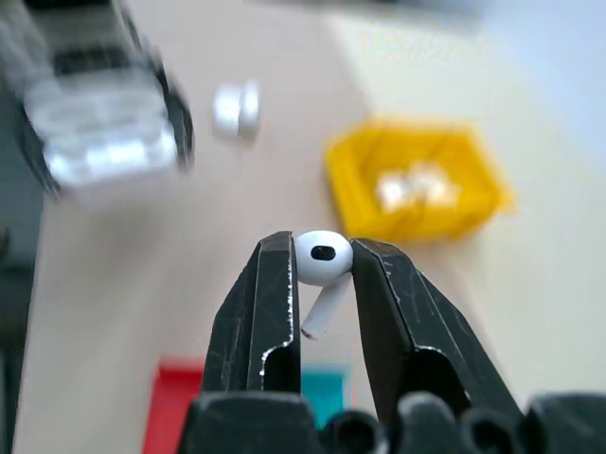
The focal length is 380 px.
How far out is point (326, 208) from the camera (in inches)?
15.41

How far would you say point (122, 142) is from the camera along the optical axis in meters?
0.16

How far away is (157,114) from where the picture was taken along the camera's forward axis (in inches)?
6.55

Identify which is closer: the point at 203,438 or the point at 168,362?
the point at 203,438

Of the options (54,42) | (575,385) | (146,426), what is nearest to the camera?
(54,42)

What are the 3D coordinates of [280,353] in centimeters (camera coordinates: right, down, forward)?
(-0.3, 2.0, 5.8)

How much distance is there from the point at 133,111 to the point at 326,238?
116 millimetres

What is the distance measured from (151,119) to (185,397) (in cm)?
19.3

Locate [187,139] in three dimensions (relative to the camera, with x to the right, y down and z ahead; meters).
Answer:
(-0.055, -0.042, 0.182)

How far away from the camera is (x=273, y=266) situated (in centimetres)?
7.4

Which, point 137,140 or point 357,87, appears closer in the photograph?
point 137,140

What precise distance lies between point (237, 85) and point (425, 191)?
0.26 metres

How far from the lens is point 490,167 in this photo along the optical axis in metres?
0.40

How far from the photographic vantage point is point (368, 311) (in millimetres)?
79

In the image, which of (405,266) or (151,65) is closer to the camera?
(405,266)

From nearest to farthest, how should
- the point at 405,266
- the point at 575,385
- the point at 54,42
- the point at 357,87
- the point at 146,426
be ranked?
1. the point at 405,266
2. the point at 54,42
3. the point at 146,426
4. the point at 575,385
5. the point at 357,87

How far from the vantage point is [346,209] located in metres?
0.36

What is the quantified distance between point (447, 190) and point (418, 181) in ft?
0.11

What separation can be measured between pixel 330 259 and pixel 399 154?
35.9 cm

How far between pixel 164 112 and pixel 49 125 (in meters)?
0.04

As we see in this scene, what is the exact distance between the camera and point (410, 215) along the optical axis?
344 mm

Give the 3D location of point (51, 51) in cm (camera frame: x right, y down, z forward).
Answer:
(-9.8, -6.9, 14.7)

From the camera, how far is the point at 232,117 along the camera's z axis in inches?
16.19
